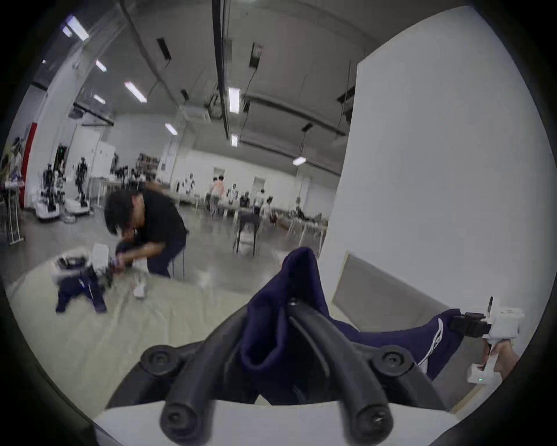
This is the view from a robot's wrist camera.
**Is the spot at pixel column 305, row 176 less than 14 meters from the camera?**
yes

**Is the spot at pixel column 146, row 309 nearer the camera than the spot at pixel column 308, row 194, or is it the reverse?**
the spot at pixel column 146, row 309

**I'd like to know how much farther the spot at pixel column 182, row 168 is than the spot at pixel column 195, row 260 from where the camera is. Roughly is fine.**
roughly 5.0 meters

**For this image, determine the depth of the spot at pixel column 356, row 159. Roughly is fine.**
roughly 1.3 meters

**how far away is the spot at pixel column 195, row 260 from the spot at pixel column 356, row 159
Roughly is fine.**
roughly 2.5 meters

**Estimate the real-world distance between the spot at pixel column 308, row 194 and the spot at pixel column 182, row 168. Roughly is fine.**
roughly 6.9 meters

